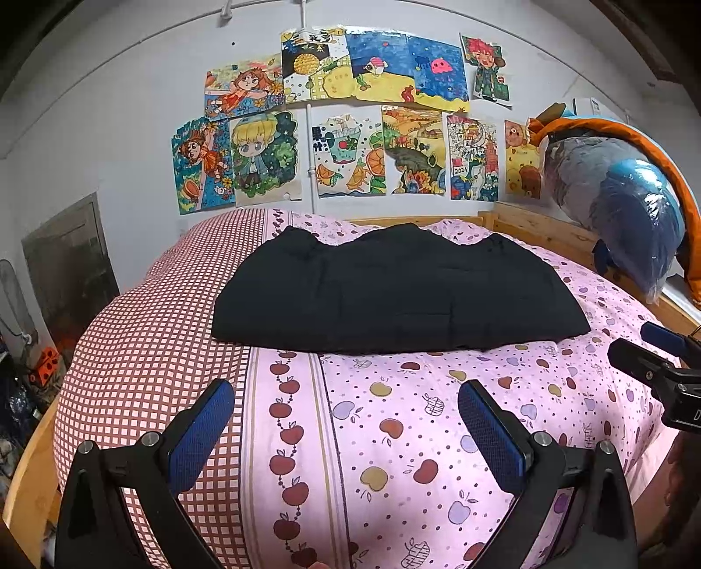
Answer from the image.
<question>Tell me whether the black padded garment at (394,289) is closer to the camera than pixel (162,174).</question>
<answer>Yes.</answer>
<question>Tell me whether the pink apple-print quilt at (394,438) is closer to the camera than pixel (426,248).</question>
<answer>Yes.</answer>
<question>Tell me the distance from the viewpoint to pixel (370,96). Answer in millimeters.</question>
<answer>787</answer>
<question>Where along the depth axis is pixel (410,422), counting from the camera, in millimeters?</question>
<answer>199</answer>
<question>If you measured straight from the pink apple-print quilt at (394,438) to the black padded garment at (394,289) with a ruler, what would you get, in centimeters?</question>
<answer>15.4</answer>
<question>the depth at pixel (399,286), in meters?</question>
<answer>0.288</answer>
